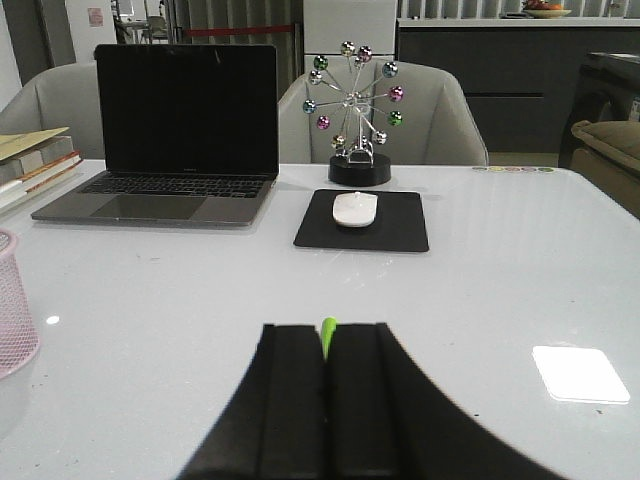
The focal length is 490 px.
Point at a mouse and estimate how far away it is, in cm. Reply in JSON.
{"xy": [354, 209], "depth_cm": 64.9}
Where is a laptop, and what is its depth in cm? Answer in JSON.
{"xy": [190, 110], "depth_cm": 81.3}
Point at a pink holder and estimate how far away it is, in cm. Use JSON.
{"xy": [18, 335], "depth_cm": 39.6}
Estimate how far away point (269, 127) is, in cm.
80.7
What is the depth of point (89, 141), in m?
1.09
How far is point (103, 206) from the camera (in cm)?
70.3
